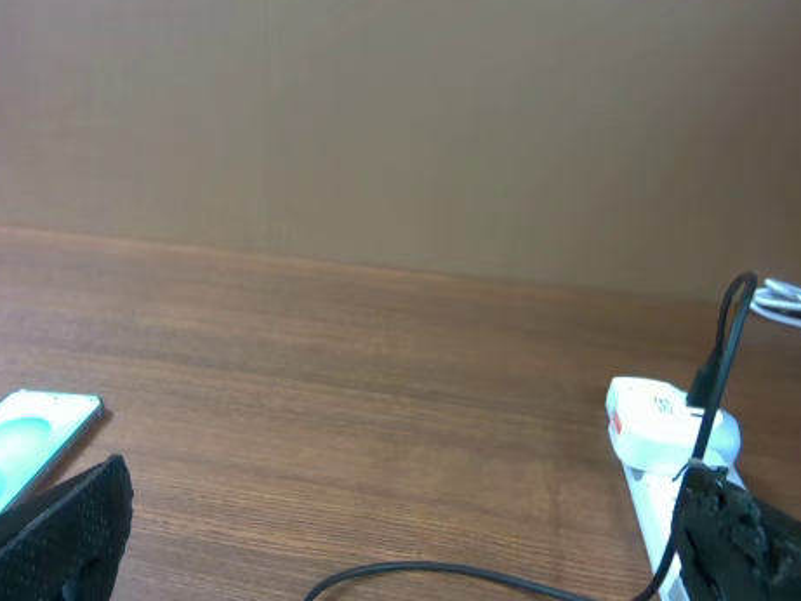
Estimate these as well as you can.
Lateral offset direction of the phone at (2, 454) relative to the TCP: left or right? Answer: left
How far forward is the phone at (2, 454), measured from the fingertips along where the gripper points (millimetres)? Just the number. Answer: 190
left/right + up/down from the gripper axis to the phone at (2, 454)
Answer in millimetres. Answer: left 242 and down 159
